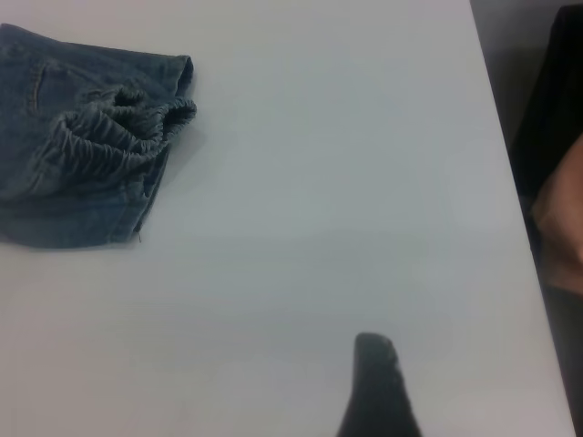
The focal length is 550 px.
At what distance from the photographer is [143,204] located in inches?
19.01

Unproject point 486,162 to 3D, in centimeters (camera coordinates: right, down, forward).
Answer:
(18.5, -5.7, 51.5)

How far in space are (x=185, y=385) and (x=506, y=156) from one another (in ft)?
1.152

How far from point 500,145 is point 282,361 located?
0.292 meters

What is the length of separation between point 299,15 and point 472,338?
406 mm

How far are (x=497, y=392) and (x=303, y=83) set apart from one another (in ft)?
1.134

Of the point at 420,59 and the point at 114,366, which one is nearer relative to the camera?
the point at 114,366

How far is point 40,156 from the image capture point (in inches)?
17.52

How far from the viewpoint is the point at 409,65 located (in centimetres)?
58.5

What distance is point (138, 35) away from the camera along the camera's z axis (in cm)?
62.3

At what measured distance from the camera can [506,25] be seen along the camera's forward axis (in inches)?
33.97

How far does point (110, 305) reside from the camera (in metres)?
0.446

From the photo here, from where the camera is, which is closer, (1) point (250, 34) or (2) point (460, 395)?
(2) point (460, 395)

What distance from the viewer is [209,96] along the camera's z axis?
56.9 cm

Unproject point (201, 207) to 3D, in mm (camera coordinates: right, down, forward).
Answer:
(-75, -15, 494)

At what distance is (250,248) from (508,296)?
0.698 feet

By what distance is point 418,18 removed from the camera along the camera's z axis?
0.624 meters

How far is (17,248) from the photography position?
47.7 centimetres

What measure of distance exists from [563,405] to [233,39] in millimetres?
474

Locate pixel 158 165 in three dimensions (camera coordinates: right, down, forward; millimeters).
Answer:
(-117, -53, 505)
